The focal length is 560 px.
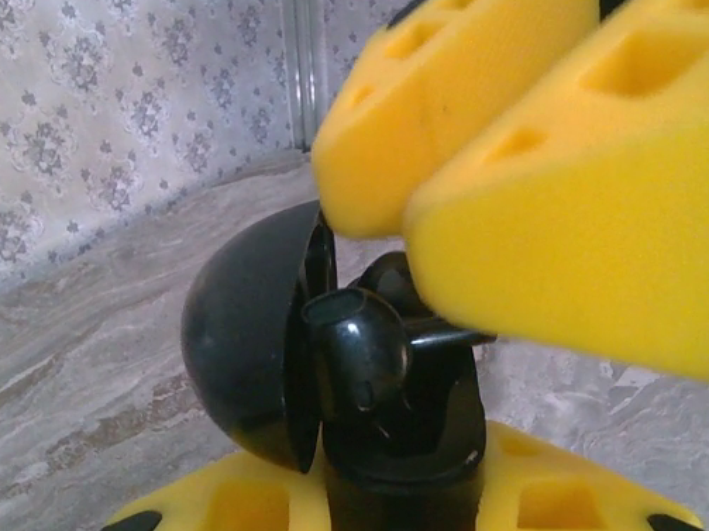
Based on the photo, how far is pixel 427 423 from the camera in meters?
0.067

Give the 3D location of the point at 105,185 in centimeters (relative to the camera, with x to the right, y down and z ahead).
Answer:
(-25.8, -8.4, 58.9)

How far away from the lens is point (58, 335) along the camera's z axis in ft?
1.486

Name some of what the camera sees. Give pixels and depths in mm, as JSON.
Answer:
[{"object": "black charging case", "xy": [403, 473], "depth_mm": 60}]

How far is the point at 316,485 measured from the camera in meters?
0.068

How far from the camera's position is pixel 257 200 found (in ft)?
2.114

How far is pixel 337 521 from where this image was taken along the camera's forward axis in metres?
0.067

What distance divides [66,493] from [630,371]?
380 millimetres

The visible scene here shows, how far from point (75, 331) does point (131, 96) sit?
26.3cm

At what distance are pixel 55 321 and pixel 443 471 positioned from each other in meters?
0.481

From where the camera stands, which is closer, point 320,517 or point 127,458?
point 320,517

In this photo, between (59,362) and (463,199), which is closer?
(463,199)

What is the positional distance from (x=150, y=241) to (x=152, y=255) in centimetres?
3.0

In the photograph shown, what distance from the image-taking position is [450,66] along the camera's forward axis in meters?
0.079

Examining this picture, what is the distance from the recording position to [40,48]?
1.639ft

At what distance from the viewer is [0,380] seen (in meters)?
0.413

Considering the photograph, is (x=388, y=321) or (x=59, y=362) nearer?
(x=388, y=321)

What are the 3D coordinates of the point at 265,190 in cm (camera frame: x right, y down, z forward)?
(-10.5, -8.9, 66.6)
